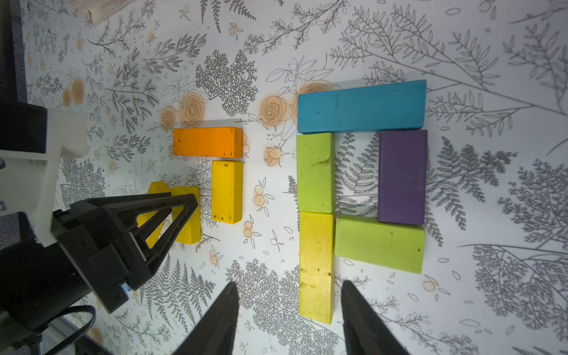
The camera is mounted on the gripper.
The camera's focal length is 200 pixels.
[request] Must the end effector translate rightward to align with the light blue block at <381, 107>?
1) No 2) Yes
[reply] 2) Yes
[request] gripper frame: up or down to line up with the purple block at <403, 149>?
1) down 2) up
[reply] 2) up
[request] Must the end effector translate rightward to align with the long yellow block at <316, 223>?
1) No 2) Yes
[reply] 2) Yes
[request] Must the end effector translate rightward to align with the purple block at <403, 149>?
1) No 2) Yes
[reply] 2) Yes
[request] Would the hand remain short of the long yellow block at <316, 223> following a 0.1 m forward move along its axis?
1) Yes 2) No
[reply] 2) No
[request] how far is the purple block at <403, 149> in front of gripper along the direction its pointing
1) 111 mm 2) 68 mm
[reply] 2) 68 mm
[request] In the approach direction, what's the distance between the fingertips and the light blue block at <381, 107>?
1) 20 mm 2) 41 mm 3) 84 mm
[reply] 3) 84 mm
